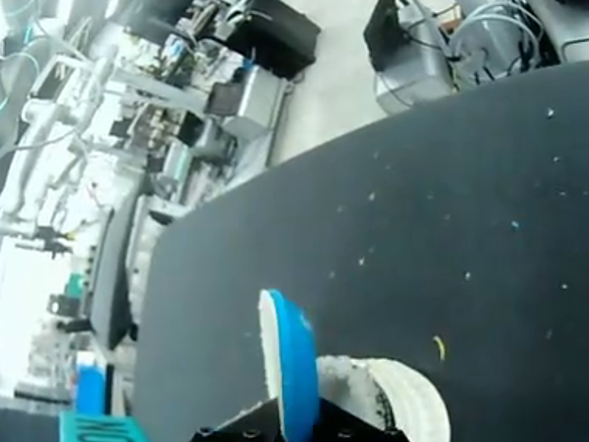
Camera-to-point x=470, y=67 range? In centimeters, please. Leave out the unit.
73
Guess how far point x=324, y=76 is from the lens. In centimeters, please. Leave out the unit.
182
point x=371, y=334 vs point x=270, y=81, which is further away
point x=270, y=81
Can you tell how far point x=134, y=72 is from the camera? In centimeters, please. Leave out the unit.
173
